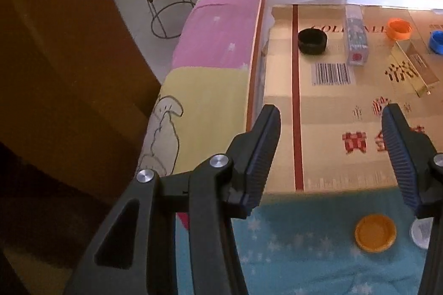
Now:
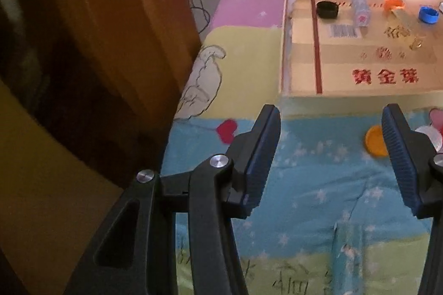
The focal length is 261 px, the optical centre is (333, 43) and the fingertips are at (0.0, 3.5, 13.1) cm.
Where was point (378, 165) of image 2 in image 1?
[369, 260]
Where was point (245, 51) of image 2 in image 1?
[207, 106]
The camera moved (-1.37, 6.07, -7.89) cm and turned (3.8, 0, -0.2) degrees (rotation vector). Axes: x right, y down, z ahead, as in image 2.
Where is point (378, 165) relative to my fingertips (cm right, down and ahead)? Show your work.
Match in image 1: (369, 260)
Lens distortion: too large to triangulate
Estimated depth ≈ 20.7 cm
Right of the camera ≈ 3.9 cm
Down from the camera ≈ 10.7 cm
From the fingertips = (right, down, depth) - fingertips = (3.9, 10.7, 20.7) - (0.0, 3.5, 13.1) = (3.9, 7.2, 7.6) cm
Between the fingers? no
